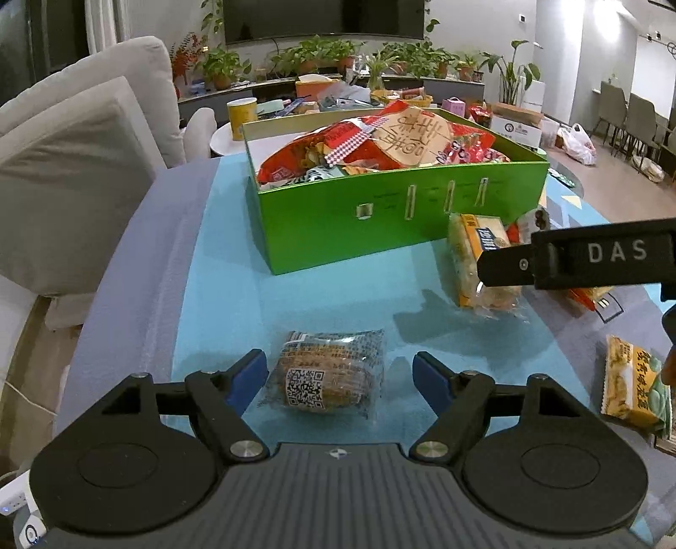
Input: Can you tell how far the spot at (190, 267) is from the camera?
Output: 9.6 in, roughly.
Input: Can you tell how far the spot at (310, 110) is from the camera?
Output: 36.4 in, roughly.
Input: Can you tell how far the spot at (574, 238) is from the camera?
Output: 3.6 in, roughly.
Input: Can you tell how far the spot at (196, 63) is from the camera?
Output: 67.6 in, roughly.
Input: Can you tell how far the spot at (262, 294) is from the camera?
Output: 8.7 in, roughly.
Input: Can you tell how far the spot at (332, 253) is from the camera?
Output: 9.4 in, roughly.
